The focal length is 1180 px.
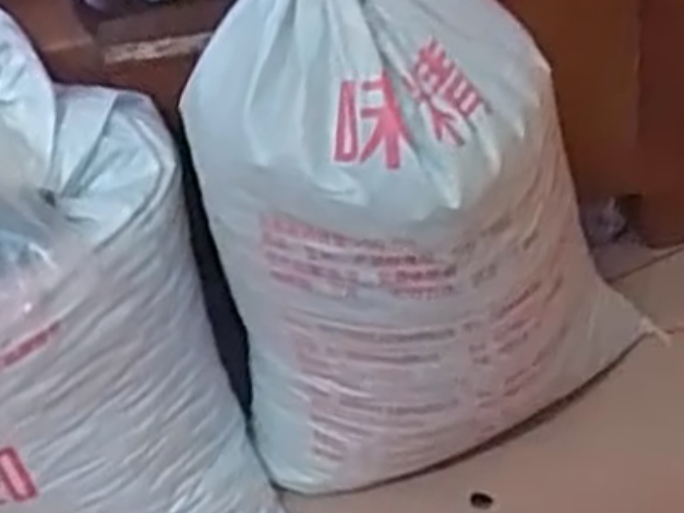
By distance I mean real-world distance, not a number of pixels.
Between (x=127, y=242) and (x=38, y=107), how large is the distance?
137 mm

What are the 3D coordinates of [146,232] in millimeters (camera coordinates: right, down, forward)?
(-162, -20, 995)

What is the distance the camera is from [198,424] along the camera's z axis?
1045 mm

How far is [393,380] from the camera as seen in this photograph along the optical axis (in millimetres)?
996

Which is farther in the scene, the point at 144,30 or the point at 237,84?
the point at 144,30

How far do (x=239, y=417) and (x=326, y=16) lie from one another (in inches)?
15.92

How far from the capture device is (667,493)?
102.3 centimetres

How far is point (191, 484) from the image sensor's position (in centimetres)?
104.2

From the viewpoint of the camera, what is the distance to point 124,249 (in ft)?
3.234

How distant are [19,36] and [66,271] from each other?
0.247 meters

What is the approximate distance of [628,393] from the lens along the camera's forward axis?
44.42 inches

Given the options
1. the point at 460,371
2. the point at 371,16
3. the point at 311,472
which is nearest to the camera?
the point at 371,16

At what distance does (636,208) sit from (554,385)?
0.308m

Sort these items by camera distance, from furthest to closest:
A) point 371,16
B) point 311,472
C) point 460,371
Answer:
point 311,472 → point 460,371 → point 371,16

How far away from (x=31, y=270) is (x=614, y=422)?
1.794ft

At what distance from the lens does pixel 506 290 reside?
96.0cm

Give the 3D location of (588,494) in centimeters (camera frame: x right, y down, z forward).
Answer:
(22.1, 21.3, 104.7)

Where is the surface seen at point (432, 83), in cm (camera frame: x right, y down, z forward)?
(6.8, -13.0, 87.9)

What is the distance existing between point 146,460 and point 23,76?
338 mm

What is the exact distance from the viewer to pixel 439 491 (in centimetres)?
108.2

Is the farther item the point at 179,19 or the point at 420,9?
the point at 179,19

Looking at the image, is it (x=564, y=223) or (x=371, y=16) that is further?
(x=564, y=223)

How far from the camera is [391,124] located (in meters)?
0.863
